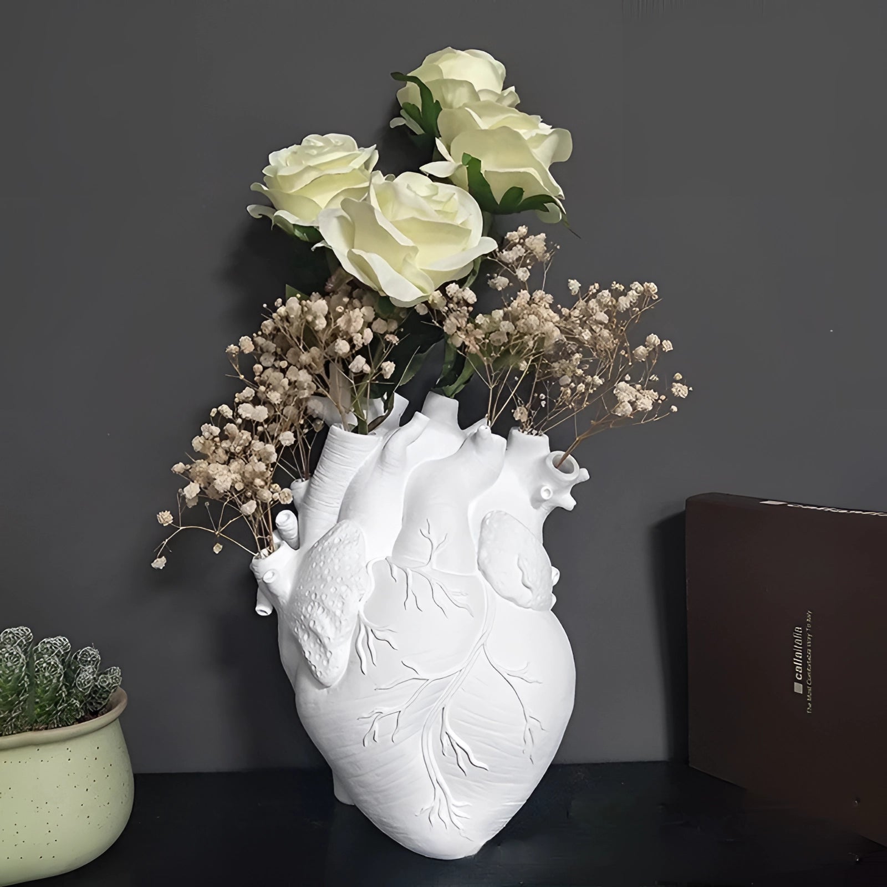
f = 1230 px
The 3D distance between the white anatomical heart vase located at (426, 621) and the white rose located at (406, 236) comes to 181 millimetres.
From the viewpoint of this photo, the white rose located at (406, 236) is 580 millimetres away.
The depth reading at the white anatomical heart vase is 575 millimetres.
